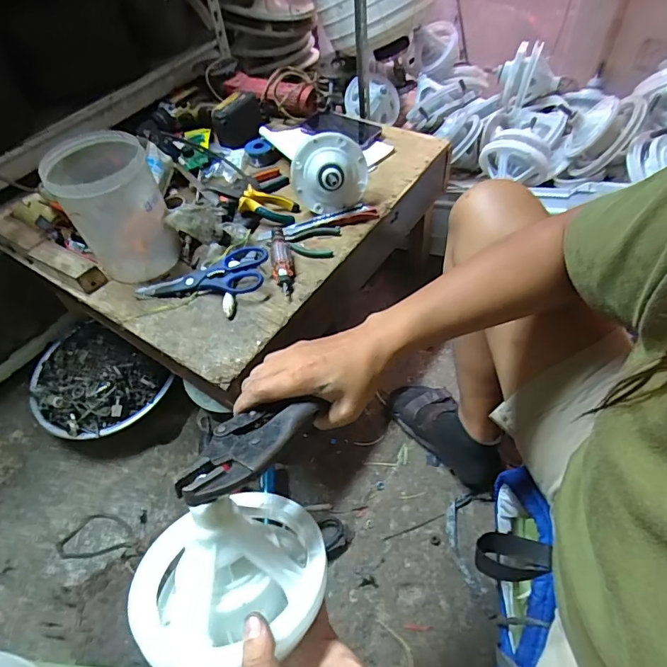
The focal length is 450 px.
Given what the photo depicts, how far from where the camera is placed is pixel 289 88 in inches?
37.42

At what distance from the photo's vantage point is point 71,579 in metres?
0.752

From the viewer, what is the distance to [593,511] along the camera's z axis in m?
0.296

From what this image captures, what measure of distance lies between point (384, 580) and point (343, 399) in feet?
1.561

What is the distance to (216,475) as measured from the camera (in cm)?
31.1

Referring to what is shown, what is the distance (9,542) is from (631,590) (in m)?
0.953

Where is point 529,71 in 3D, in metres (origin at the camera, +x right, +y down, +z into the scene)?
(0.432, -0.577, 0.996)

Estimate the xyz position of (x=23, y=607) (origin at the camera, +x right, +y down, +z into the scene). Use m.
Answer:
(-0.504, 0.446, 0.737)

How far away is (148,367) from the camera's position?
877 millimetres

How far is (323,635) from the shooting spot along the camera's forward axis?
339 mm

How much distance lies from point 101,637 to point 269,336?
0.536m

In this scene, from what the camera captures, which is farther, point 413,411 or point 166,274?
point 413,411

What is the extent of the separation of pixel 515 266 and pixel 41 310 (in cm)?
99.8

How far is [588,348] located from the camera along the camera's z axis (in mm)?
491

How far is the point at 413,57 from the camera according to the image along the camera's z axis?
3.845 feet

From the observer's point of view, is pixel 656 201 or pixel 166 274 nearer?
pixel 656 201

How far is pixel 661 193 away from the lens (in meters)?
0.293

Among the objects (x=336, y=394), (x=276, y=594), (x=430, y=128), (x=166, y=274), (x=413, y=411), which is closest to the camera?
(x=276, y=594)

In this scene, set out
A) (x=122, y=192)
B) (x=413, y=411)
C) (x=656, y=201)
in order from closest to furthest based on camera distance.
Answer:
1. (x=656, y=201)
2. (x=122, y=192)
3. (x=413, y=411)

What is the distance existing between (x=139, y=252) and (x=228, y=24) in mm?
704

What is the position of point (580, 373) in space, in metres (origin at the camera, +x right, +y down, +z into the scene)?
(0.270, 0.044, 0.494)

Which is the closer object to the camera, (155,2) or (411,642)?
(411,642)

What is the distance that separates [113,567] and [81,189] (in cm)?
59.9
